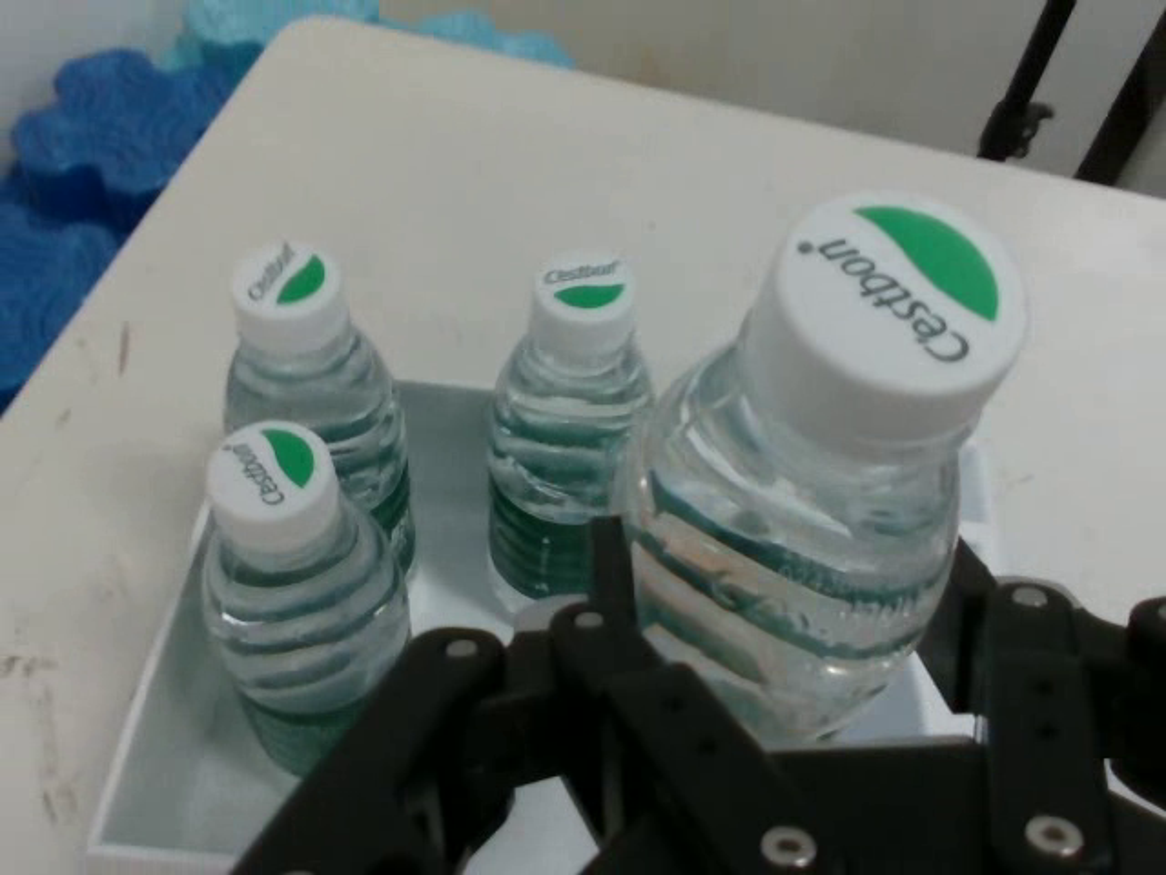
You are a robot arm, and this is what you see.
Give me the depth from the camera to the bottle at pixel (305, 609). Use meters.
0.310 m
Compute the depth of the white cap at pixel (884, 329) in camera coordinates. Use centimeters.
13.4 cm
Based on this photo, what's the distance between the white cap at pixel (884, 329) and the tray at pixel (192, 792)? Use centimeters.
36.8 cm
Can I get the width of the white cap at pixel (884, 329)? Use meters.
0.030 m
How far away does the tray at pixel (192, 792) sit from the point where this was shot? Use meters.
0.417 m
